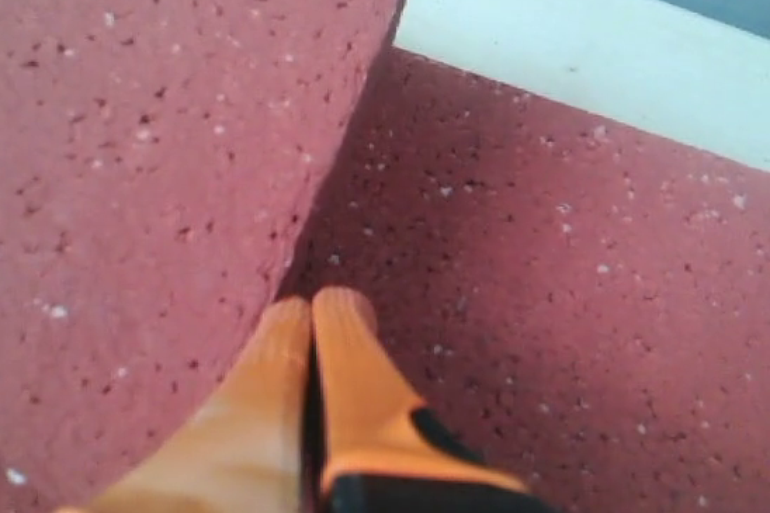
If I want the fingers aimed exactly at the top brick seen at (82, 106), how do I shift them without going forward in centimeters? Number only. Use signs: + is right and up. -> (-4.2, 3.7)
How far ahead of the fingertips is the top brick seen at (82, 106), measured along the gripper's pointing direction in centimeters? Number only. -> 1.9
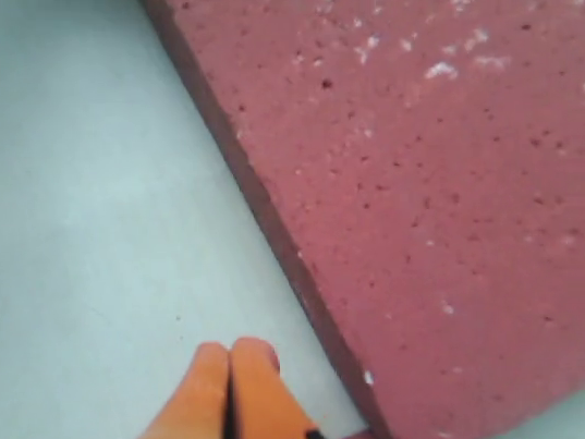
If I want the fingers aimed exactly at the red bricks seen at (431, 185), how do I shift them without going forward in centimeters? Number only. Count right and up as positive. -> (4.9, 3.8)
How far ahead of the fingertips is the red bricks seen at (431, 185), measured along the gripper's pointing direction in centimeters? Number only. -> 2.7
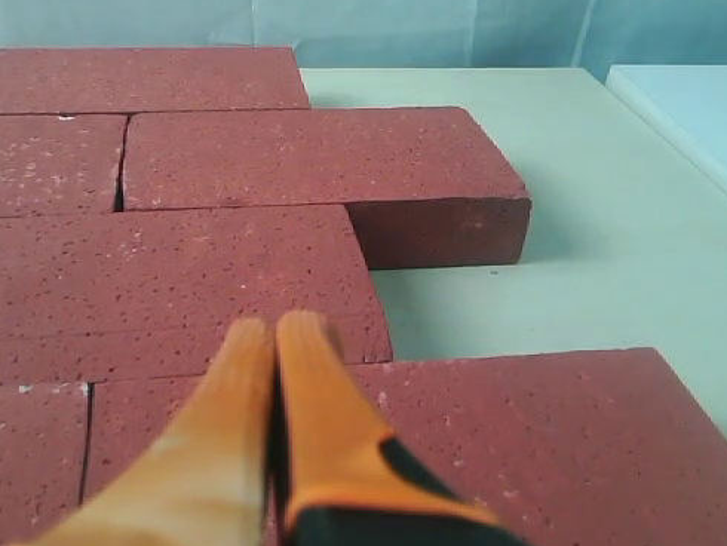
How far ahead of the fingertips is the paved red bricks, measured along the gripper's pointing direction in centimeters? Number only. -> 20.2
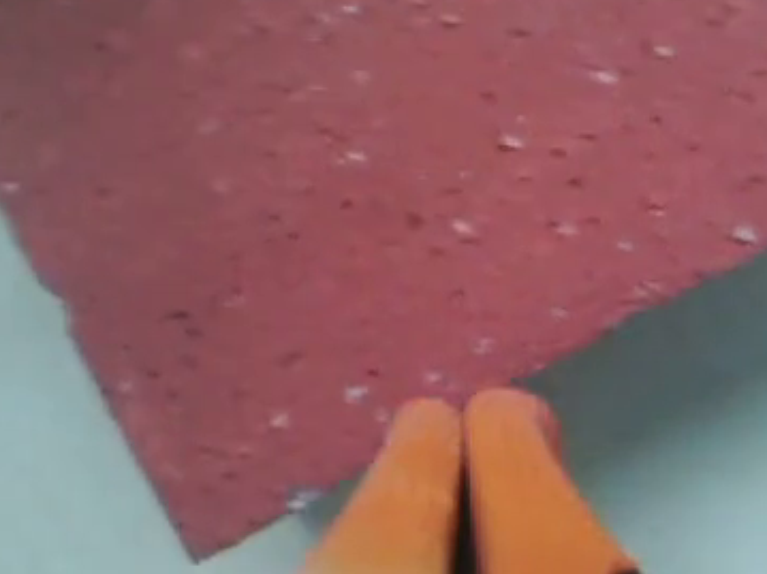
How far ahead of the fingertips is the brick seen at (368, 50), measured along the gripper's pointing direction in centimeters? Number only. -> 4.6
